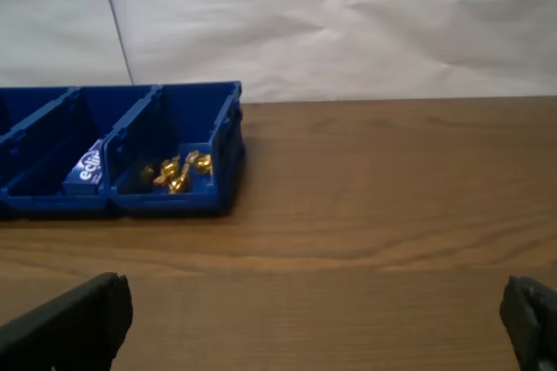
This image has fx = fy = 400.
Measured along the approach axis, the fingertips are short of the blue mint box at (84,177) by 23.1 cm.
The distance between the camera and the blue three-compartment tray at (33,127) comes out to 38.4 cm.
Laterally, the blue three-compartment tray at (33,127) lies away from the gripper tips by 28.3 cm to the left.
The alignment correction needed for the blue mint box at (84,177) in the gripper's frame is 21.8 cm to the left and 11.5 cm down.
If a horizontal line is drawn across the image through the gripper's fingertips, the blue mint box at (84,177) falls above it.
